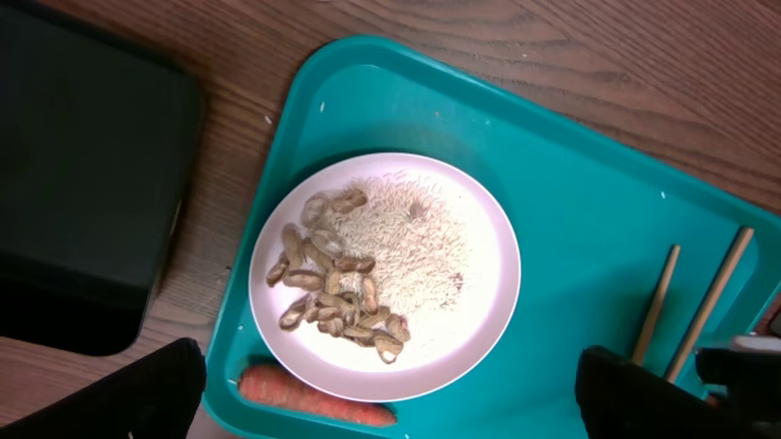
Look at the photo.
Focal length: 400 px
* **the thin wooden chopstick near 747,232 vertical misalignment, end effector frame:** 7cm down
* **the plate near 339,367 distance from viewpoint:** 30cm
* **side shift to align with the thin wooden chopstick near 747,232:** 28cm to the right
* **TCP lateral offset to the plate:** 4cm to the left
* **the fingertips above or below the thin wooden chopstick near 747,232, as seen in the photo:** below
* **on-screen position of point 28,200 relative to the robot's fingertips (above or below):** above
